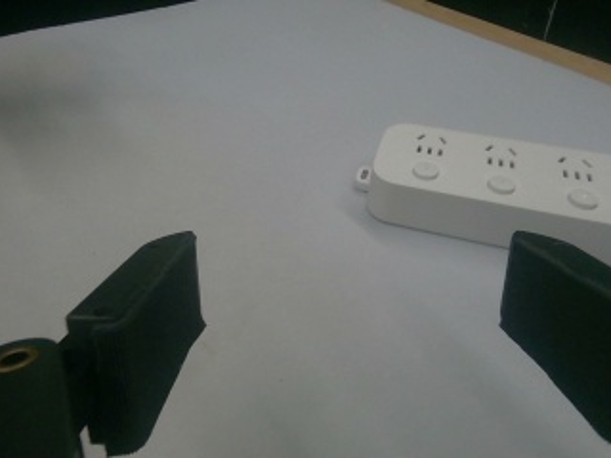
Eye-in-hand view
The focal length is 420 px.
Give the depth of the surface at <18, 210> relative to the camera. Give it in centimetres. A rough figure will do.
Approximately 27 cm
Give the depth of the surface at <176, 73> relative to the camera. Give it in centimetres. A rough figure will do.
Approximately 41 cm
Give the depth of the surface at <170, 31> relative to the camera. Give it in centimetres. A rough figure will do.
Approximately 49 cm
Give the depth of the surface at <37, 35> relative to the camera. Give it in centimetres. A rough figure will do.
Approximately 48 cm
